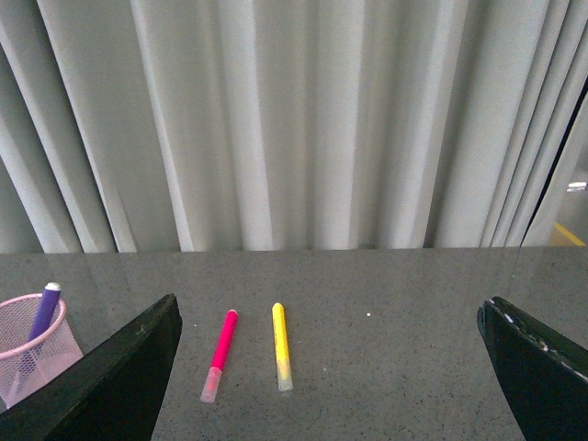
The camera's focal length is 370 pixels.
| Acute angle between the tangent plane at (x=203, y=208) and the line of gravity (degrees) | 4° |
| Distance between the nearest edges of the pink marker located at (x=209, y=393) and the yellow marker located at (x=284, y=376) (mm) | 48 mm |
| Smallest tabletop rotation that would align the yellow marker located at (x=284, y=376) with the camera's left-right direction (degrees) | 84° |
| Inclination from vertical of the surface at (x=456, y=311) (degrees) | 90° |
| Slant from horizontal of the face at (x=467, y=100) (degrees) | 88° |
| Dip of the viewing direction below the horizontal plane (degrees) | 27° |
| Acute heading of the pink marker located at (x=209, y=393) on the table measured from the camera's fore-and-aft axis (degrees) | 5° |
